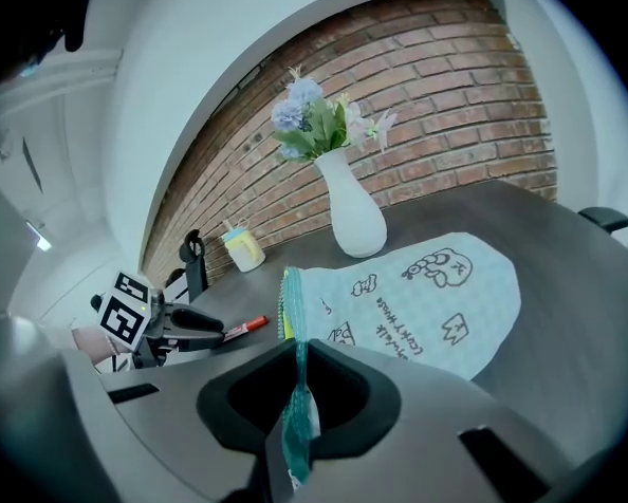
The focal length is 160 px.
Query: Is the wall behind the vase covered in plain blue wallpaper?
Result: No, it's brick.
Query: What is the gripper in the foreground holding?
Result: The teal zippered edge of a pouch
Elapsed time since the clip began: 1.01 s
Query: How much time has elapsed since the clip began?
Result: 1.01 s have elapsed since the clip began.
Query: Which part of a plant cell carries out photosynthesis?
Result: The chloroplast
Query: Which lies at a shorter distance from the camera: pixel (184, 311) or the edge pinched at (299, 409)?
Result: edge pinched at (299, 409)
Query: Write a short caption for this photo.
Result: A robot gripper pinches the zippered edge of a patterned pouch on a dark table near a white vase of flowers.
